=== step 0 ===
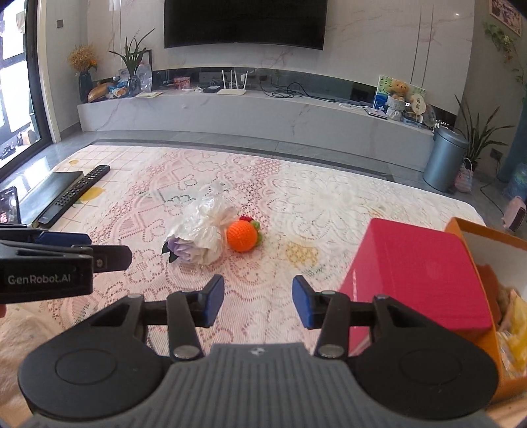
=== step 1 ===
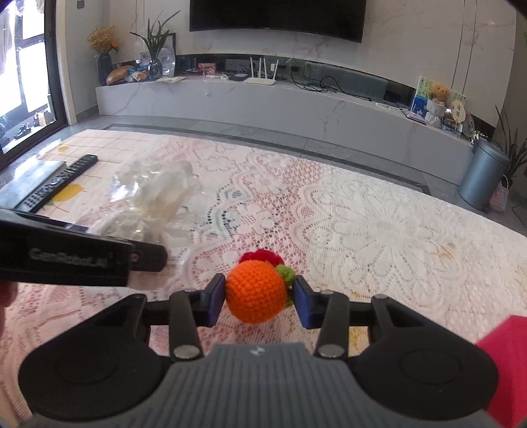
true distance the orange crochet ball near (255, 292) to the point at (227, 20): 1.795 meters
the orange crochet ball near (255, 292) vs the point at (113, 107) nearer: the orange crochet ball near (255, 292)
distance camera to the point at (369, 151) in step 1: 1.403 meters
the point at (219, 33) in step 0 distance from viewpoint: 1.339 meters
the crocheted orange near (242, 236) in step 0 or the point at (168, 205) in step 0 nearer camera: the crocheted orange near (242, 236) in step 0
